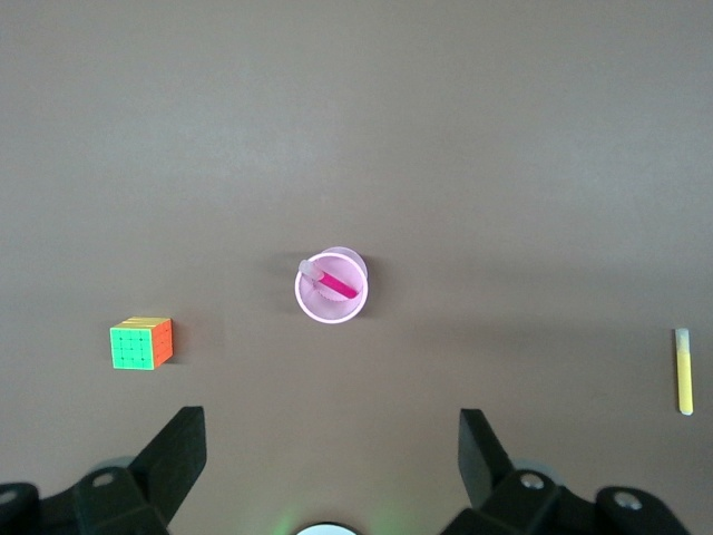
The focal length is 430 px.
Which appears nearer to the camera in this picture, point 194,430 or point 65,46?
point 194,430

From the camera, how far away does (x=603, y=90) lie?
57.2cm

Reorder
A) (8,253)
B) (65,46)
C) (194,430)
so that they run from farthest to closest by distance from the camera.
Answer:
(8,253) → (65,46) → (194,430)

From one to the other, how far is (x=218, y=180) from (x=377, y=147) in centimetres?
22.9

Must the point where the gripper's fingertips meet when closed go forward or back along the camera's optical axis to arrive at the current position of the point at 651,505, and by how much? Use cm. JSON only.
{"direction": "back", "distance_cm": 6.6}

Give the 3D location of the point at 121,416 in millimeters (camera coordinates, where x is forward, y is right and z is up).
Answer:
(682, -378, -229)

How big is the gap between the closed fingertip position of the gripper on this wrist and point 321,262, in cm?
46.2

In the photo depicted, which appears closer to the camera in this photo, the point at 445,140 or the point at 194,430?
the point at 194,430

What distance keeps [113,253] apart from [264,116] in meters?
0.304

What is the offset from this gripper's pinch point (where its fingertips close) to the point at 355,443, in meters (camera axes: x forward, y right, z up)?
(0.507, 0.005, -0.204)

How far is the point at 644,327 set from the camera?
62.4 cm

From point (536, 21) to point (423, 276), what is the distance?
36.9 centimetres

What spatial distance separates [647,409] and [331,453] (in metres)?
0.486

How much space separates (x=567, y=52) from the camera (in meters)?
0.566

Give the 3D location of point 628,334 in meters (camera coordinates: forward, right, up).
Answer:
(0.627, 0.394, -0.092)

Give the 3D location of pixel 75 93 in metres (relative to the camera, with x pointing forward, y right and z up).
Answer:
(0.602, -0.400, 0.252)

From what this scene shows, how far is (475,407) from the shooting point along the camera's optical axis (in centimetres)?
65.4

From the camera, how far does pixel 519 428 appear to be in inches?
25.87

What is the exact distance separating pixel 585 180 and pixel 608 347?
0.247 meters

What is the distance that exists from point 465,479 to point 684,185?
637 millimetres

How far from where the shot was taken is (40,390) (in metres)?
0.679

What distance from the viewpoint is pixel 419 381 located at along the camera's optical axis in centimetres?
65.1

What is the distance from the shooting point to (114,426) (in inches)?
26.97

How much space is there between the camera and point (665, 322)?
622 millimetres

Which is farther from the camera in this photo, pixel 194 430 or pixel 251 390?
pixel 251 390

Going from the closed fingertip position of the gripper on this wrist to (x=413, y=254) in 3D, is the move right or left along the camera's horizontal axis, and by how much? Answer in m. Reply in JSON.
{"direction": "right", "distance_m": 0.088}

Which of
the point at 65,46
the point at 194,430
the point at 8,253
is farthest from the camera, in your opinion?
the point at 8,253
